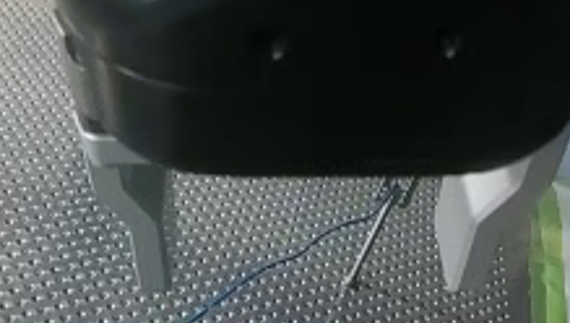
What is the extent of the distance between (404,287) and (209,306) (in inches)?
9.36

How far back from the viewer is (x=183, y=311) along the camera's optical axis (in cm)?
69.6

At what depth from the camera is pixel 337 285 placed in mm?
793

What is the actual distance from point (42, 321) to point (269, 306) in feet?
0.690

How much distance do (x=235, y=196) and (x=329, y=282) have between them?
0.485 feet

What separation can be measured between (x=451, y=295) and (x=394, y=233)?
100 millimetres

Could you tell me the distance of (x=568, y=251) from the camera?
3.243ft

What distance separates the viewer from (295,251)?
81.7 centimetres

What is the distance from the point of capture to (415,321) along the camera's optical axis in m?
0.784

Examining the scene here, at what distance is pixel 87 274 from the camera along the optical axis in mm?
696

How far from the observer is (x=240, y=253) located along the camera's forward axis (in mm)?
787

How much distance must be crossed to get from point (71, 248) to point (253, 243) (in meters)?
0.188

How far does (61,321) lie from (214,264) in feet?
0.557

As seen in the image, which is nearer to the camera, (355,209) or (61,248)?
(61,248)

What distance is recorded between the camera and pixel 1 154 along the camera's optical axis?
2.617 ft

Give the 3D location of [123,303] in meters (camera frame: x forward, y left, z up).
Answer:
(0.681, 0.142, -0.124)

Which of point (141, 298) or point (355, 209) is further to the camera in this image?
point (355, 209)

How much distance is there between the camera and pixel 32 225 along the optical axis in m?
0.727

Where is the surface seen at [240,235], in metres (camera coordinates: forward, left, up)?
(0.811, 0.046, -0.076)

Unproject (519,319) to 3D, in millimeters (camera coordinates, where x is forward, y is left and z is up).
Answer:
(840, -248, -167)
